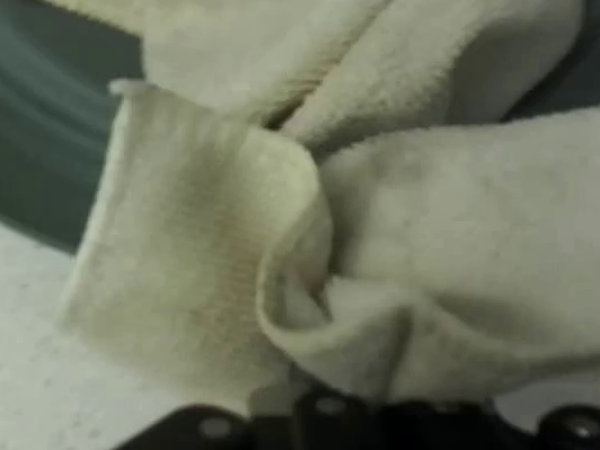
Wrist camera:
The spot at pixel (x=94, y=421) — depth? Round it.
Somewhere near 28 cm.
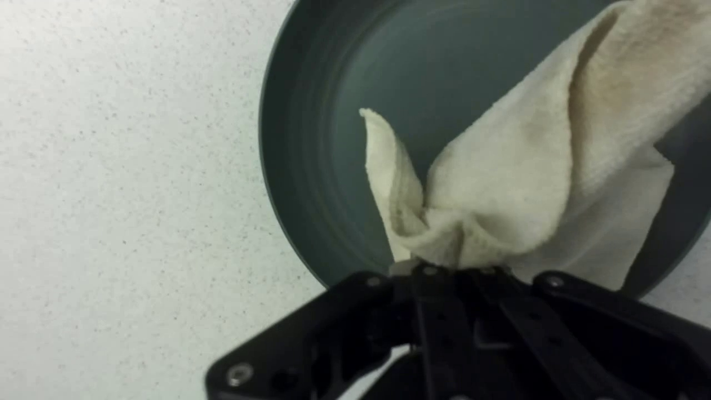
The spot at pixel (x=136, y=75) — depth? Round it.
Somewhere near 28 cm.
